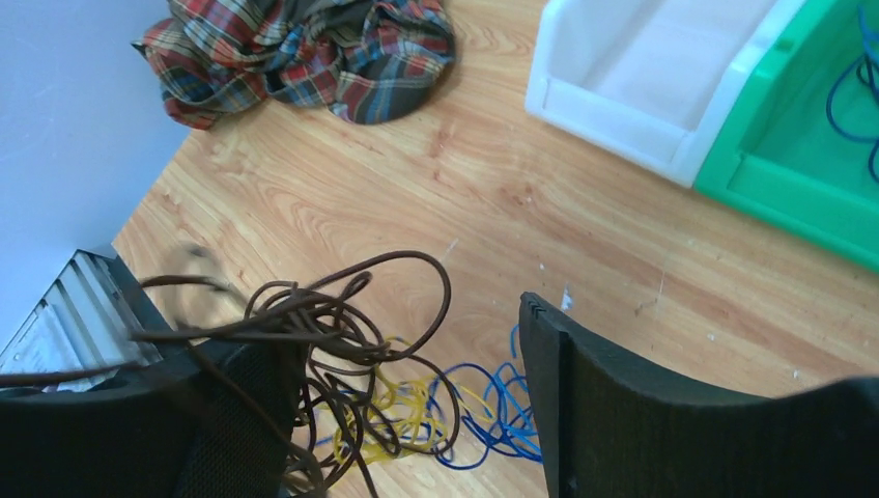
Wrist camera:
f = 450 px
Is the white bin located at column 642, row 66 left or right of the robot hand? Right.
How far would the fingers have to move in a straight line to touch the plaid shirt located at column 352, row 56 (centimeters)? 32.6 centimetres.
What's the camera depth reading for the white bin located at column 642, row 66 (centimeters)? 31.4 centimetres.
